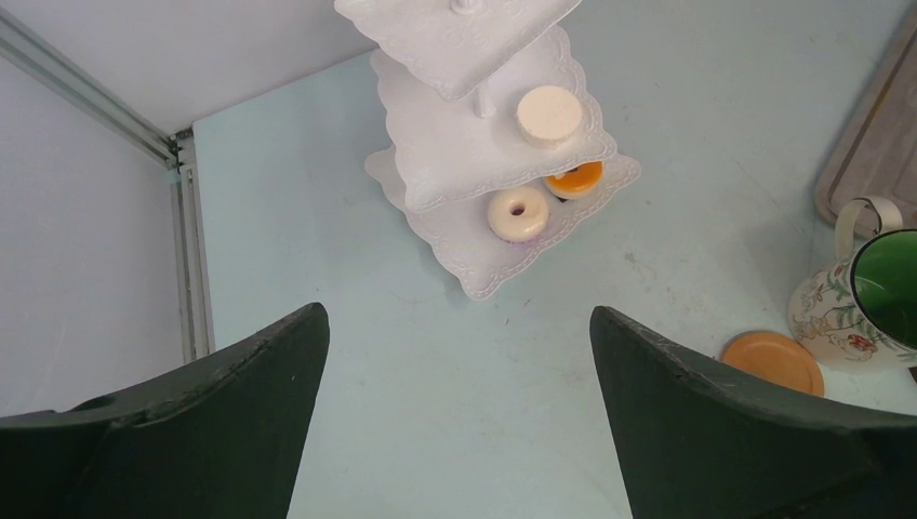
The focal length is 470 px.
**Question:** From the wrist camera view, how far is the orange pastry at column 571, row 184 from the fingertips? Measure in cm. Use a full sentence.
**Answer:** The separation between the fingertips and the orange pastry at column 571, row 184 measures 40.0 cm.

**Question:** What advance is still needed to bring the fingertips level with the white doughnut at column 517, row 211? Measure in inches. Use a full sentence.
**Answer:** Ignoring sideways offset, the white doughnut at column 517, row 211 is ahead of the fingertips along the tool axis by 11.7 in.

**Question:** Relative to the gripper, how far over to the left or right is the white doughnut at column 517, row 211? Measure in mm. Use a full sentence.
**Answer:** The off-center distance of the white doughnut at column 517, row 211 from the gripper centerline is 67 mm right.

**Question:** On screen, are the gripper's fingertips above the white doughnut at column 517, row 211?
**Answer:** No.

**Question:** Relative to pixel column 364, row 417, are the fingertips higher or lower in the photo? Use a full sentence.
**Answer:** In the photo, the fingertips appear higher than pixel column 364, row 417.

